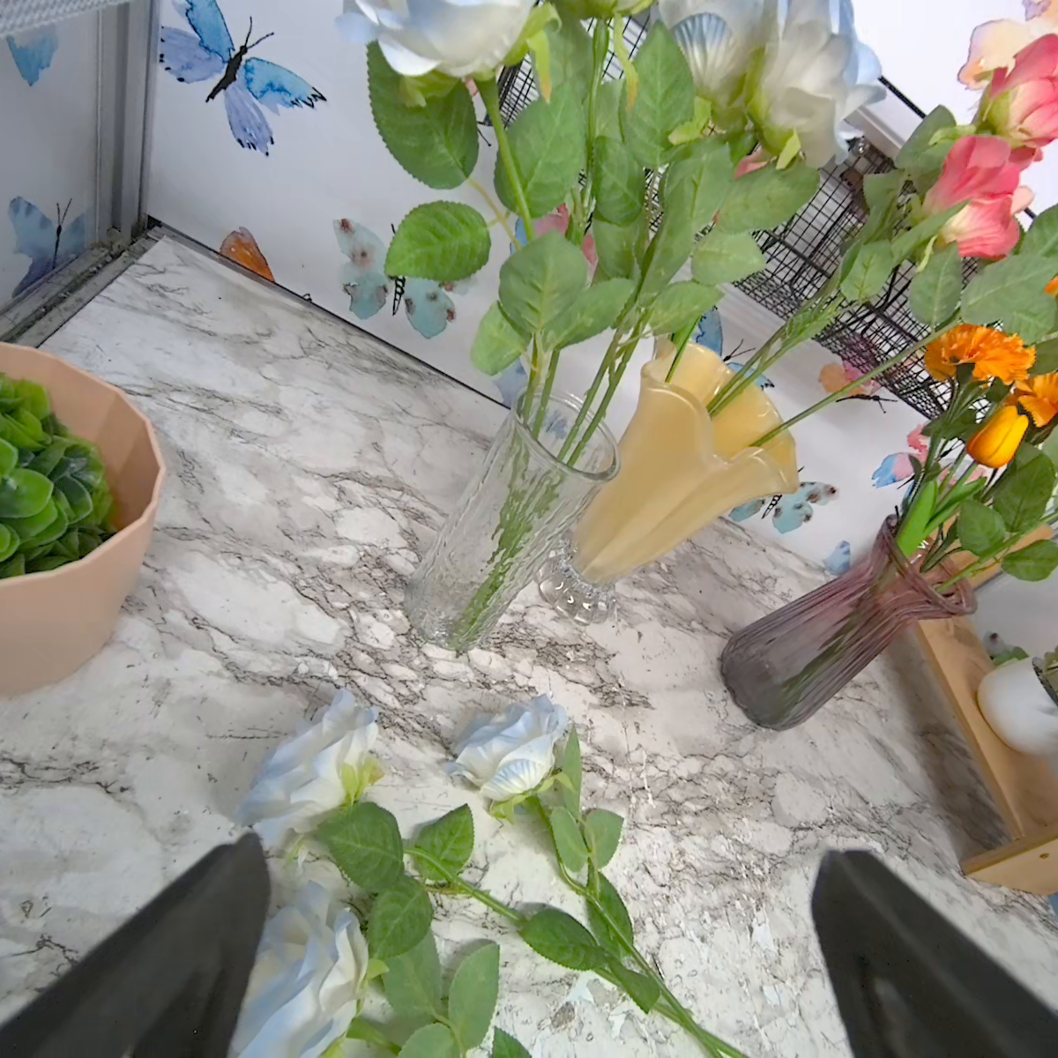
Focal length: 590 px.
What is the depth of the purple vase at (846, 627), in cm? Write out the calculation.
Actual span ≈ 19.9 cm
Edges: (741, 707), (920, 572)
Apparent span = √((920 − 741)² + (707 − 572)²) = 224 px
Distance = focal length × actual span ÷ apparent span = 590 × 19.9 ÷ 224 = 52.4 cm
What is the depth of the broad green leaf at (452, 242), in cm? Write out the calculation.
Actual span ≈ 4.4 cm
Edges: (394, 235), (489, 247)
Apparent span = √((489 − 394)² + (247 − 235)²) = 96 px
Distance = focal length × actual span ÷ apparent span = 590 × 4.4 ÷ 96 = 27.0 cm
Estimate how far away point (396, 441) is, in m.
0.580
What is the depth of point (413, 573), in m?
0.475
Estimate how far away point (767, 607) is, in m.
0.740
